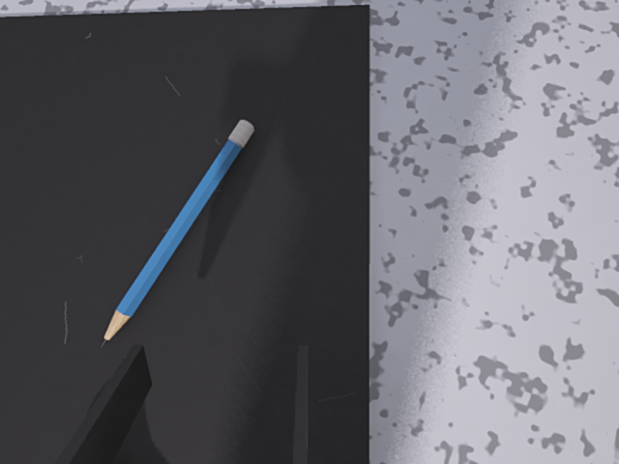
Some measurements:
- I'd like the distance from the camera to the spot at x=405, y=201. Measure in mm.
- About 179 mm
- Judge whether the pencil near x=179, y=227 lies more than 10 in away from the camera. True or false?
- False
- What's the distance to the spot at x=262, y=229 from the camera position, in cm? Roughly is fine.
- About 18 cm
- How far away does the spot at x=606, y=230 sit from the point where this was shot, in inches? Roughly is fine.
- About 7 in
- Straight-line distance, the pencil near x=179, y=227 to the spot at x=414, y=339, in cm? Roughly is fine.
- About 12 cm
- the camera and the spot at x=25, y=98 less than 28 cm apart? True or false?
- True
